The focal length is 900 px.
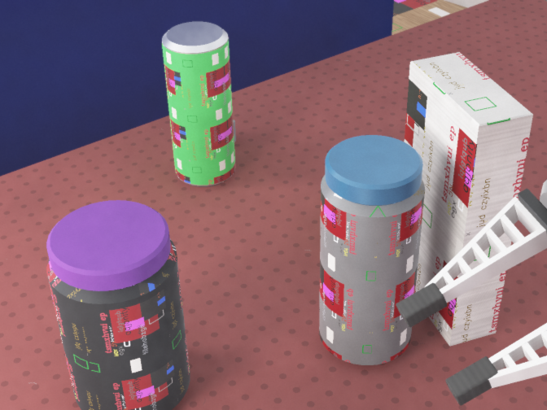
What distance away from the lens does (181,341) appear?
555 millimetres

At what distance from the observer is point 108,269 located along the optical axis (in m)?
0.490

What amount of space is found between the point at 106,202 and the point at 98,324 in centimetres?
7.6

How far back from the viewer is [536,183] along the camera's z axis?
2.525 ft

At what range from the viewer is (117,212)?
1.746 ft

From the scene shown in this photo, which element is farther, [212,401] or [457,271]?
[212,401]

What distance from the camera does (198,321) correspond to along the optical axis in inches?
25.21

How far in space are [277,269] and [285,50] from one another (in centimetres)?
61.8

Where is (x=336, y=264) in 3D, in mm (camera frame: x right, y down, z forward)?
(39, 37, 555)

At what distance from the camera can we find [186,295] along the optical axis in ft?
2.176

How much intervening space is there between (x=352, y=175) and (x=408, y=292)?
0.096m

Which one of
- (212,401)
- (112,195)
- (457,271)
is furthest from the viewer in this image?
(112,195)

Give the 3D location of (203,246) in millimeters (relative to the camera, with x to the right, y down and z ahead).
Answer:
(-55, 33, 710)

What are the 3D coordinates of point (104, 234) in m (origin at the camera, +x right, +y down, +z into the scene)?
(-0.097, 0.017, 0.515)

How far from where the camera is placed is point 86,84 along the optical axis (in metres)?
1.080

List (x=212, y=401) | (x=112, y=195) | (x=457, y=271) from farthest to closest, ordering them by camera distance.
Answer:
(x=112, y=195), (x=212, y=401), (x=457, y=271)

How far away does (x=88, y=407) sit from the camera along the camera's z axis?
559mm

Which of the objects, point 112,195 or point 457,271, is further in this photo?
point 112,195

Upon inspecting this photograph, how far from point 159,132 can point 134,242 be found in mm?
356

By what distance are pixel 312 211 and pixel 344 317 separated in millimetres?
183

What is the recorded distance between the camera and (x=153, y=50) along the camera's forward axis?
1.113 metres

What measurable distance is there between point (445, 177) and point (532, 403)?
0.511 ft
